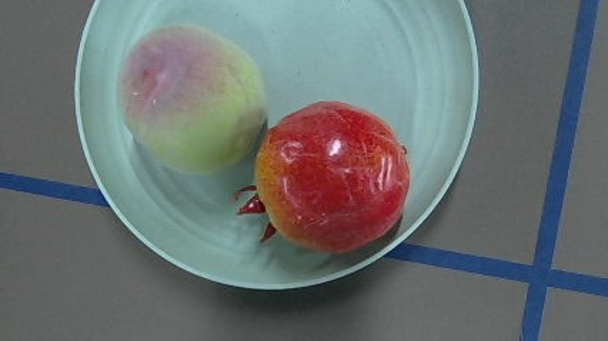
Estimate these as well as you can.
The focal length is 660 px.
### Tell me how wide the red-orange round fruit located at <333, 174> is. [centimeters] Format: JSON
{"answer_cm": 7.7}

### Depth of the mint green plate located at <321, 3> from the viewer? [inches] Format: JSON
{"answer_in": 15.2}

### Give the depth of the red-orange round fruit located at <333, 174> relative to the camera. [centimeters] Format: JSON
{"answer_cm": 31.3}

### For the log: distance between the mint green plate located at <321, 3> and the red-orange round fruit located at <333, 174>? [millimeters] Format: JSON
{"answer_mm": 129}

